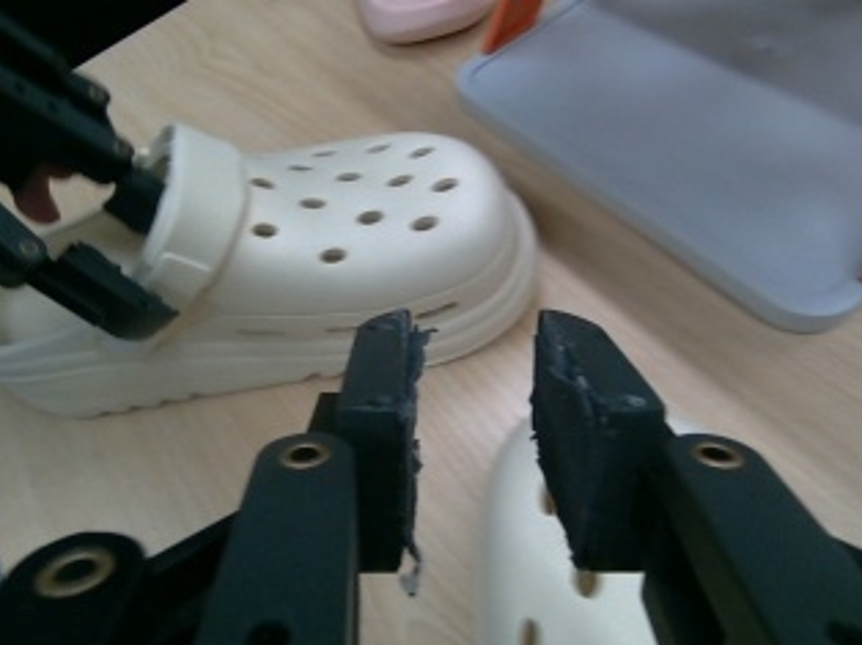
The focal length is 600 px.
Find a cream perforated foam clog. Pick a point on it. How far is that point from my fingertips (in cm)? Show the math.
Where the fingertips would meet: at (473, 374), depth ≈ 11.2 cm
Cream perforated foam clog: at (308, 240), depth ≈ 22.0 cm
Ahead = object depth - fingertip depth = 22.0 - 11.2 = 10.8 cm
Right of the fingertips ≈ -5.2 cm
Down from the fingertips ≈ -4.2 cm
Straight-line distance = sqrt(ahead^2 + right^2 + down^2) = sqrt(10.8^2 + (-5.2)^2 + (-4.2)^2) = 12.7 cm
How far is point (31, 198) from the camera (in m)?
0.227
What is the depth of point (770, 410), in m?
0.225
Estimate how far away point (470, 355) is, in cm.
26.3
